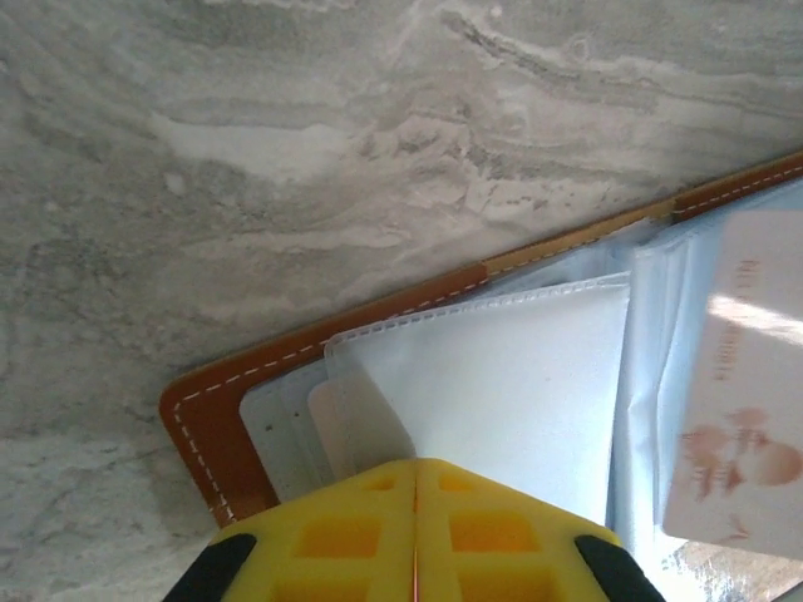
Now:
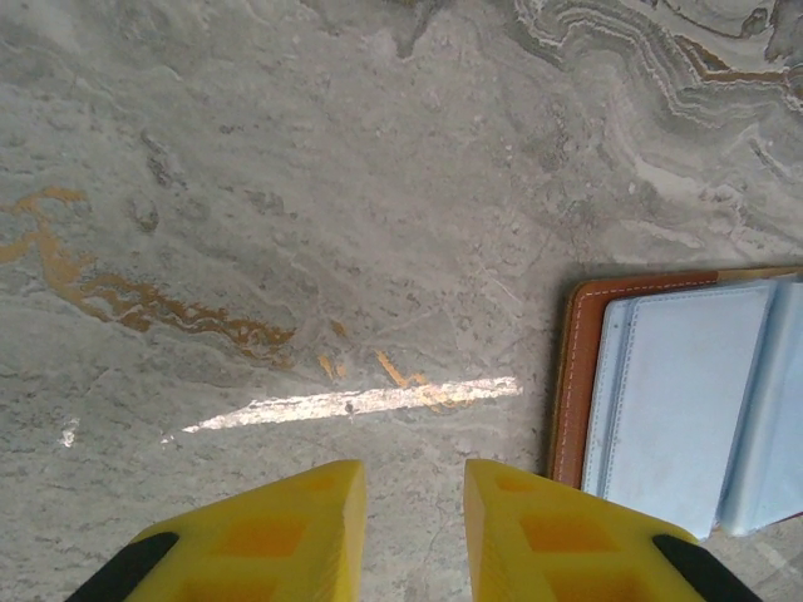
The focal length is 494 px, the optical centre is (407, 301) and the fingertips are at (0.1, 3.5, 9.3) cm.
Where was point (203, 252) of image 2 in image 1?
out of view
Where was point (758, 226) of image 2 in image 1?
[522, 172]
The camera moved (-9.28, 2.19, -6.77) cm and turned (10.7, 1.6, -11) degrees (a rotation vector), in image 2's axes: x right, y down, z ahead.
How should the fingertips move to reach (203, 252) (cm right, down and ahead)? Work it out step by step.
In image 1: out of view, so can't triangulate
Depth by eye ≈ 10.2 cm
Right of the camera = (x - centre x) · depth / focal length = (203 - 407) · 10.2 / 494 = -4.2 cm
Down from the camera = (y - centre y) · depth / focal length = (252 - 301) · 10.2 / 494 = -1.0 cm
From the fingertips = (right, down, depth) - fingertips = (-4.2, -1.0, 10.2) - (0.1, 3.5, 9.3) = (-4.3, -4.5, 0.9) cm
If I closed now, would that point be between the fingertips? no
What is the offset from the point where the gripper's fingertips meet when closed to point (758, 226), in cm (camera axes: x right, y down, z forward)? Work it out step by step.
In image 1: (522, 172)
Lens distortion: small
Without the rotation = (522, 172) rotated by (-10.7, -1.6, 11) degrees = (518, 289)
Shift in x = 518 - 758 = -240 px
Pixels from centre = 518 - 407 = 111 px
Depth = (focal length · move right - pixels from centre · move ahead) / shift = (494 · (-9.28) - 111 · (-6.77)) / (-240) = (-4584.32 - (-751.47)) / (-240) = -3832.85 / (-240) = 16.0 cm
Right of the camera = (x - centre x) · depth / focal length = (758 - 407) · 16.0 / 494 = 11.4 cm
Down from the camera = (y - centre y) · depth / focal length = (226 - 301) · 16.0 / 494 = -2.4 cm
From the fingertips = (right, down, depth) - fingertips = (11.4, -2.4, 16.0) - (0.1, 3.5, 9.3) = (11.3, -5.9, 6.7) cm
If I closed now, would that point be between the fingertips? no
